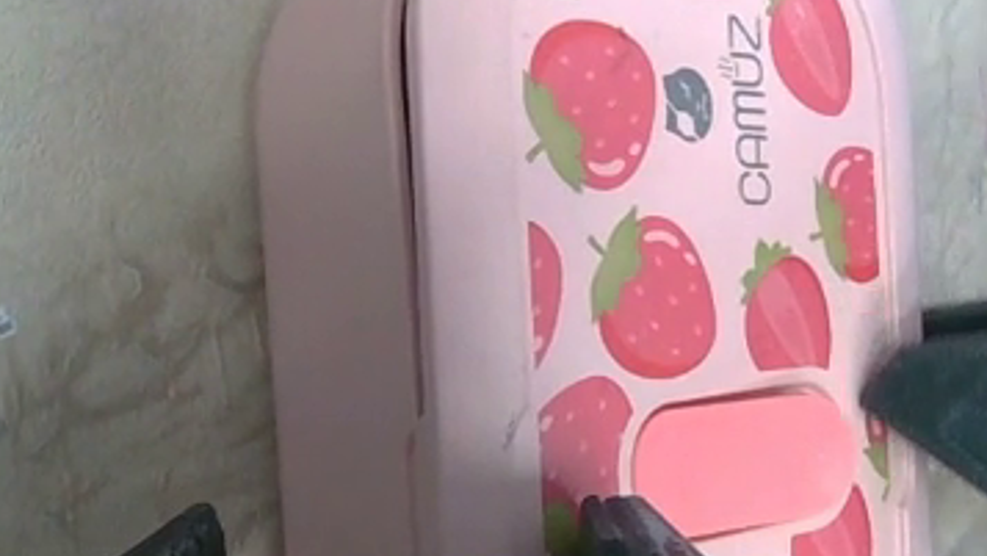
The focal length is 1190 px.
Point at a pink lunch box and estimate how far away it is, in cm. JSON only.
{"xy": [590, 136], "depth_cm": 15.3}
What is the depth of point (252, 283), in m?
0.183
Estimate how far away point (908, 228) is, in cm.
19.9
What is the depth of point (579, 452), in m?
0.150
